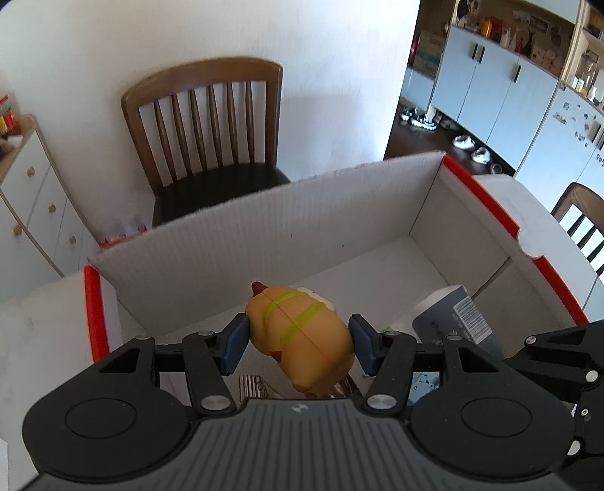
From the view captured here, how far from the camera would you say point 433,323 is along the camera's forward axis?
7.01 inches

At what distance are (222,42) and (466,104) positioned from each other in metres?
1.994

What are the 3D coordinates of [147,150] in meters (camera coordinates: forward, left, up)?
(0.698, 0.437, 0.291)

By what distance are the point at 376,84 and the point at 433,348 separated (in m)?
1.084

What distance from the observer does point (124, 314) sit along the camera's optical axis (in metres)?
0.157

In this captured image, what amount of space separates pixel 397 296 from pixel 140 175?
87.7 cm

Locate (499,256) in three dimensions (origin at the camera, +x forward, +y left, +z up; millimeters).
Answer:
(190, -165, -4)

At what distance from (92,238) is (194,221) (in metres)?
0.979

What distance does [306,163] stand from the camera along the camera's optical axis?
3.585 ft

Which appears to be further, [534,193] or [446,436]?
[534,193]

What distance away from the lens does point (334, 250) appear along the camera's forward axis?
0.243 meters

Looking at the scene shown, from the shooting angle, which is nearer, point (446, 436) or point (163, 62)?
point (446, 436)

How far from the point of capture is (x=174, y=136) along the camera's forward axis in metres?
0.742

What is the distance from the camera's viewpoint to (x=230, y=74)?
65.8 centimetres

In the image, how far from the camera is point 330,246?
0.773 feet

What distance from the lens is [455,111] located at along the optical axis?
186.3 centimetres

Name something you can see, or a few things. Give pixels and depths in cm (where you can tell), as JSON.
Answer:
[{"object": "yellow rubber chicken toy", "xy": [302, 336], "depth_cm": 12.5}, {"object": "white drawer cabinet", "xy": [34, 219]}, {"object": "wooden chair", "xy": [211, 132], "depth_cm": 79.4}, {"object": "white cardboard box", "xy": [264, 230], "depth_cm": 18.1}]
